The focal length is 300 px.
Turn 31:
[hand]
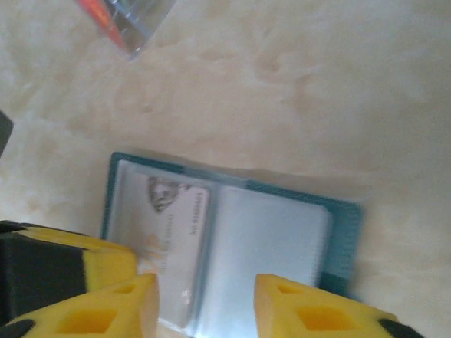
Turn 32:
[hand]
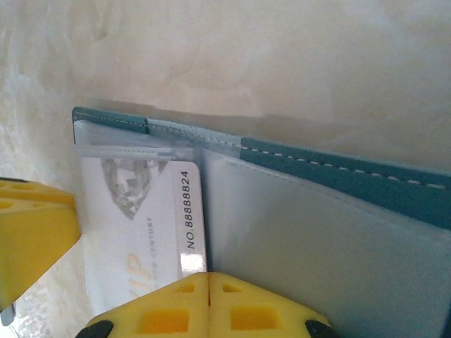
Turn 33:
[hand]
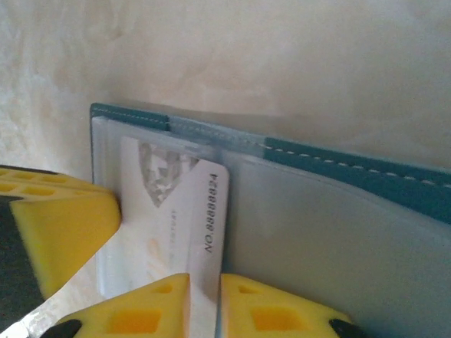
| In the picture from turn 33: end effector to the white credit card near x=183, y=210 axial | 1.9 centimeters |
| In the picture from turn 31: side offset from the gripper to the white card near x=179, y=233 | 1.6 centimeters to the left |
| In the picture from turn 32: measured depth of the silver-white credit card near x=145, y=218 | 10.5 centimeters |
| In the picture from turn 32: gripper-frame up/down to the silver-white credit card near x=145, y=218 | 1.3 centimeters up |
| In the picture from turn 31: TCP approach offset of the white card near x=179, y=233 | 7.8 centimeters |
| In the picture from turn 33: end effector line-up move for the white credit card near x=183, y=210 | 0.8 centimeters to the left, 1.6 centimeters up |
